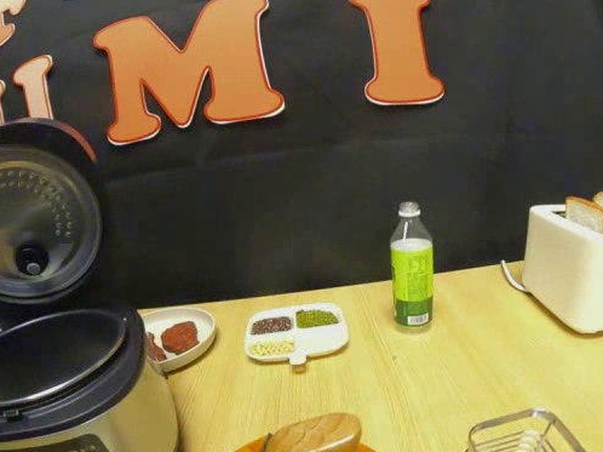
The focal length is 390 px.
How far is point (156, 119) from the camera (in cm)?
69.8
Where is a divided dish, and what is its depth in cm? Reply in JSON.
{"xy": [297, 332], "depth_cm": 61.6}
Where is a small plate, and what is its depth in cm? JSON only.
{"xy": [205, 331], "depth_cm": 66.4}
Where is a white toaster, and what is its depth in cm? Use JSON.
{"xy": [585, 267], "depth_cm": 42.0}
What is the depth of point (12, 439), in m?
0.208
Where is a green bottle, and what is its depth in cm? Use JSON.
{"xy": [411, 278], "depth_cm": 54.4}
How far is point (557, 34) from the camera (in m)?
0.590
